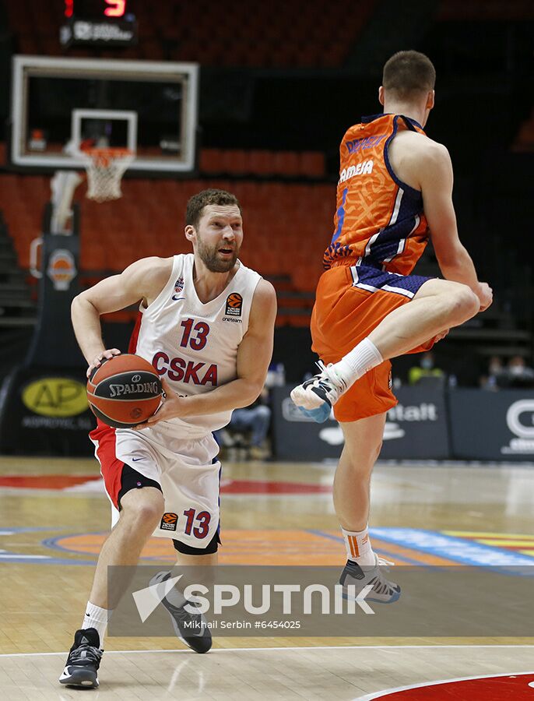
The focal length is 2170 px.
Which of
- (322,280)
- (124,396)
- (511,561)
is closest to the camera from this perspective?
(124,396)

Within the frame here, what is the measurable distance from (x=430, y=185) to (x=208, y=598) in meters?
2.03

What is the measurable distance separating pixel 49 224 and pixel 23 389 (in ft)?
10.4

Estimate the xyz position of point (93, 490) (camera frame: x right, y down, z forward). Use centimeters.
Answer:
(-172, 138, 2139)

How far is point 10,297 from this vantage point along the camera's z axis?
3872 centimetres

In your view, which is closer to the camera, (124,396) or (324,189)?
(124,396)

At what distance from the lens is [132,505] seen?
310 inches

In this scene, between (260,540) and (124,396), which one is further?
(260,540)

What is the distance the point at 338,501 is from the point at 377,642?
797 millimetres

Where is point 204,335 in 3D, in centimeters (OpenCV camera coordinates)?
(-26, -6, 891)

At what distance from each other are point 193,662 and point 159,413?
105 centimetres

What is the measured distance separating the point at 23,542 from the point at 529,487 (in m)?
11.0

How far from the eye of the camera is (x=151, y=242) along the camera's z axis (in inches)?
1620

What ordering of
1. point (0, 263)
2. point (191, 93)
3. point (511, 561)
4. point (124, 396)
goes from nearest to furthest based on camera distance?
point (124, 396), point (511, 561), point (191, 93), point (0, 263)

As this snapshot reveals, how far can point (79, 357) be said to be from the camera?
29797 mm

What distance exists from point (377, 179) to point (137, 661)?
2.31m

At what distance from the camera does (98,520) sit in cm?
1702

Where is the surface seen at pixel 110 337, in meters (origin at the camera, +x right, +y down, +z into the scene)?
(-2.55, -0.21, 35.47)

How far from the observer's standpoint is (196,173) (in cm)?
2711

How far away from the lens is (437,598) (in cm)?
1151

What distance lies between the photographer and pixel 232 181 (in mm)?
44156

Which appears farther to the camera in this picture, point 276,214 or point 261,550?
point 276,214

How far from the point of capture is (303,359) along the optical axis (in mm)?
37156
